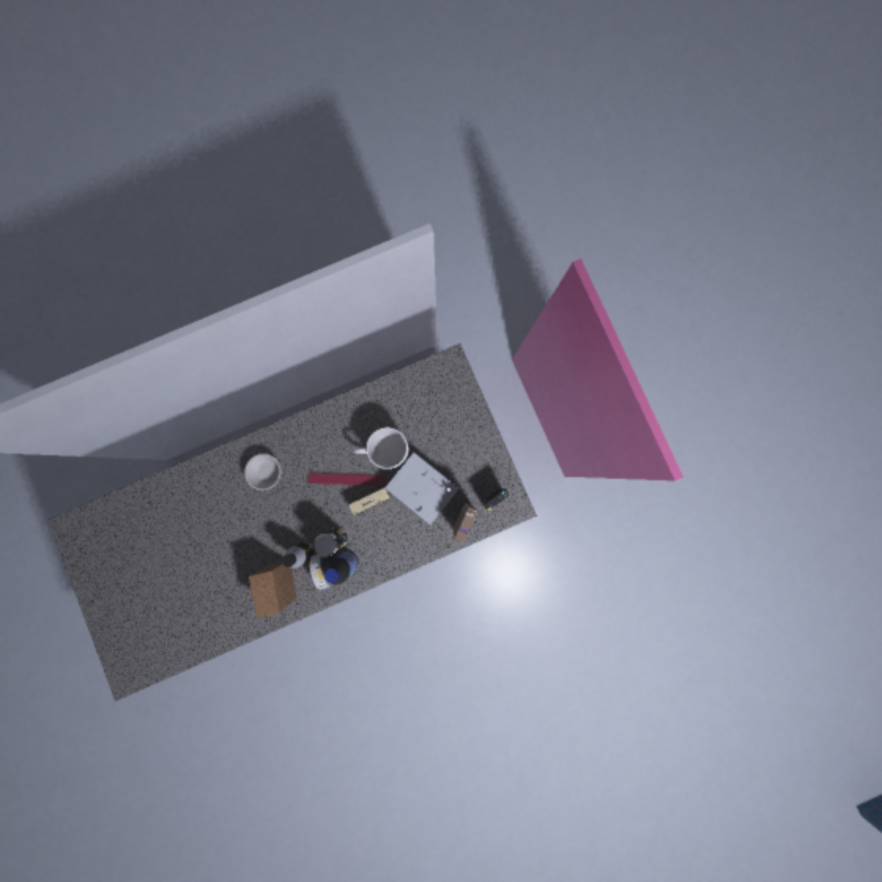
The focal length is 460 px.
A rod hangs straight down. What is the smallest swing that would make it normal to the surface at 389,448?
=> Approx. 1 degree.
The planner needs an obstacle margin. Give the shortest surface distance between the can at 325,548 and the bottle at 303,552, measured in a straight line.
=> Approx. 4.1cm.
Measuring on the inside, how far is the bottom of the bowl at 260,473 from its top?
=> Approx. 3.6cm.
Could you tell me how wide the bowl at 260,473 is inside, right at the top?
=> Approx. 8.6cm.
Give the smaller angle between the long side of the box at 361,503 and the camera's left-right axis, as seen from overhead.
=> Approx. 25 degrees.
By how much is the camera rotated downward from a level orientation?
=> Approx. 86 degrees.
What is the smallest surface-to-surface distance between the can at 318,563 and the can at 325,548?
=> Approx. 1.7cm.
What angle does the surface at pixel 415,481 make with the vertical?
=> Approx. 88 degrees.
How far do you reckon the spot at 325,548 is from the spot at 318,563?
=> Approx. 7.8cm.
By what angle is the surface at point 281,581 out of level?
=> Approx. 89 degrees.
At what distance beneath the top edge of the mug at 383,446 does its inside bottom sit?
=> Approx. 10.4cm.
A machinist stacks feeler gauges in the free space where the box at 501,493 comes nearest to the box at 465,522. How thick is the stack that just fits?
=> Approx. 2.2cm.
